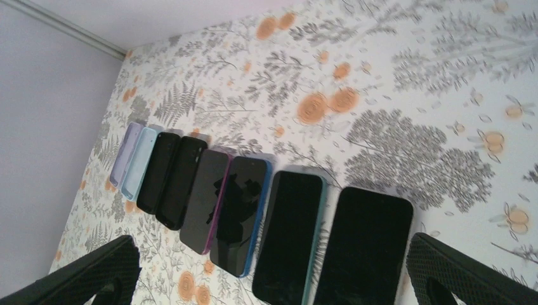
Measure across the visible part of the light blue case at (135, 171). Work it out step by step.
Real size ≈ 15.5 cm
Edges: (127, 198), (149, 127)
Size in pixels = √((149 − 127)² + (198 − 127)²) = 74 px
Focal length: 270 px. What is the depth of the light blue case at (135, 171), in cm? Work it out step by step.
Depth = focal length × real size ÷ size in pixels = 270 × 15.5 ÷ 74 = 56.6 cm
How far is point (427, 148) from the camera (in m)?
0.239
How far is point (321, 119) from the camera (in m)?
0.317
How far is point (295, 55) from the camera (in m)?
0.371
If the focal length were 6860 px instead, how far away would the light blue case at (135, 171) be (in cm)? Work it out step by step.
Depth = focal length × real size ÷ size in pixels = 6860 × 15.5 ÷ 74 = 1436.9 cm
